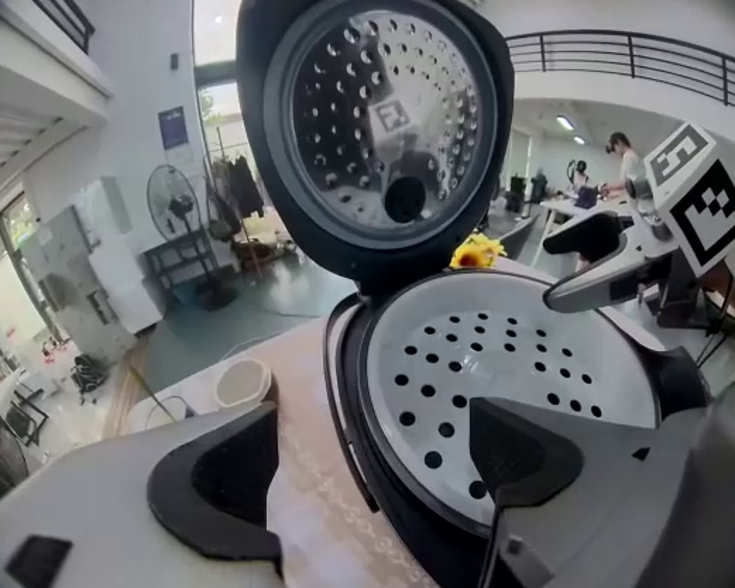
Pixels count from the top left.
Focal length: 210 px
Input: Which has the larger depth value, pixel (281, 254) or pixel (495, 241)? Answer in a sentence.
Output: Pixel (281, 254) lies farther out.
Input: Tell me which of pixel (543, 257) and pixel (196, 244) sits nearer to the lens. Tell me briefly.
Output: Closer: pixel (196, 244)
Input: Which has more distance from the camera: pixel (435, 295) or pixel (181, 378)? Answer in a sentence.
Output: Pixel (181, 378), it's more distant.
